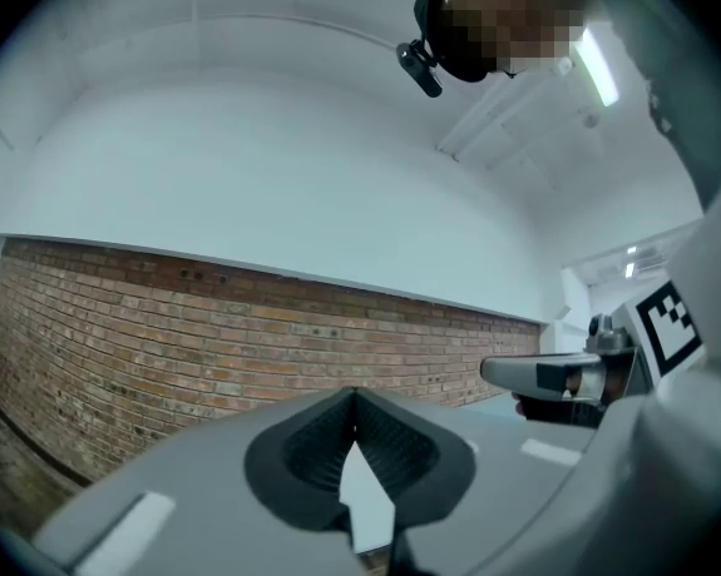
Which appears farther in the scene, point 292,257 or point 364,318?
point 364,318

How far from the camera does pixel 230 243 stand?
62.9cm

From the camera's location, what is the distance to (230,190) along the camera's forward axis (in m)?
0.665

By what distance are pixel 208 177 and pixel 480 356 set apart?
1932mm

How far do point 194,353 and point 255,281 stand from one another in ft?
1.340

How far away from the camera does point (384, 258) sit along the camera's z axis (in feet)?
2.885

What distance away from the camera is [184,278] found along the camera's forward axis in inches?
25.21

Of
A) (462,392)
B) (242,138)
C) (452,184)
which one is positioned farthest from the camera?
(452,184)

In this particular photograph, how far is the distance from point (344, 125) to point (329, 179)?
1.729 ft

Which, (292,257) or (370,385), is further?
(370,385)

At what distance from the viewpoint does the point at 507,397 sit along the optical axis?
1.138m

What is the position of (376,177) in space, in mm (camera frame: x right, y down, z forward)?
(95, -631, 991)

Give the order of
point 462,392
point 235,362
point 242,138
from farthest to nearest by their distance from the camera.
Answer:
point 462,392
point 242,138
point 235,362

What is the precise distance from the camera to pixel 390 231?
36.76 inches

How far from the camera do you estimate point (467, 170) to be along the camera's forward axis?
1470 mm

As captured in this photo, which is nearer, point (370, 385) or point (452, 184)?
point (370, 385)

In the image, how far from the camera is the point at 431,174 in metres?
1.216

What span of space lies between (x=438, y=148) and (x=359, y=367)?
1.788 m

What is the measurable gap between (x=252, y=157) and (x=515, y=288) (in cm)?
203.3

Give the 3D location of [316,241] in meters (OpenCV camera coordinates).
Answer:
(-0.183, -0.199, 0.769)

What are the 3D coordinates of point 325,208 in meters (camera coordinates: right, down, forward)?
(-0.158, -0.365, 0.821)

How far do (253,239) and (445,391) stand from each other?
4.286 ft

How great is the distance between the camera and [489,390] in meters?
1.182
